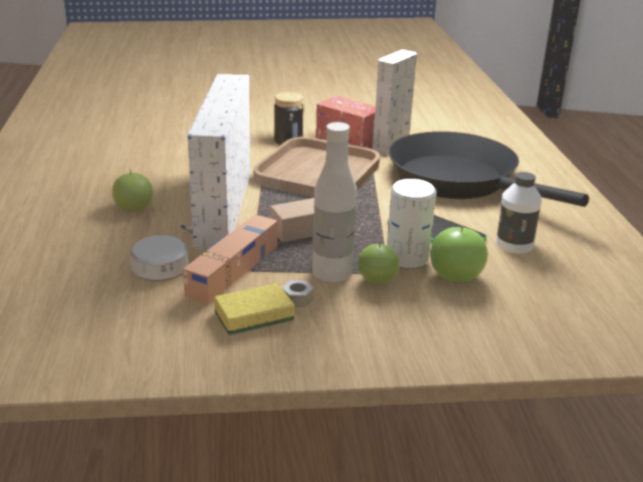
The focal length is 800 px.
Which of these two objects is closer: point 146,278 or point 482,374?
point 482,374

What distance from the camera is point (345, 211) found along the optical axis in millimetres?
1127

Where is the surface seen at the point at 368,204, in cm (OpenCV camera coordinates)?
(8.2, -6.4, 140.8)

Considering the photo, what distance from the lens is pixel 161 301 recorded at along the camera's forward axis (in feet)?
3.69

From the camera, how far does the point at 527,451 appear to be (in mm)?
1743

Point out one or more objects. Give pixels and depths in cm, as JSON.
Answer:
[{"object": "bottle", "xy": [335, 210], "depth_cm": 112.3}, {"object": "box", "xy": [347, 114], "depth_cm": 158.3}, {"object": "jar", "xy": [287, 116], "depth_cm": 159.6}]

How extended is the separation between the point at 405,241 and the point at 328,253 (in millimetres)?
121

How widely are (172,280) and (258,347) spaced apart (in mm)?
210

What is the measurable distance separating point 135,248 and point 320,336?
324 millimetres

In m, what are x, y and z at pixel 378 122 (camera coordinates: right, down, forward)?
(0.111, -0.233, 1.571)

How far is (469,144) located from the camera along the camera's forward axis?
159.2 centimetres

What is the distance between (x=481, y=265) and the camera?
45.73 inches

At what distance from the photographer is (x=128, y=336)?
1.05 meters

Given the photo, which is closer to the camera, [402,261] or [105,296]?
[105,296]

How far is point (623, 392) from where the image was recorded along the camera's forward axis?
40.16 inches

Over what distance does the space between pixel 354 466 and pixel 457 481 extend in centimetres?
21.3

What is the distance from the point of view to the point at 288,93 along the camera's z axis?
5.309ft

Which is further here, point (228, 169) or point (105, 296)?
point (228, 169)
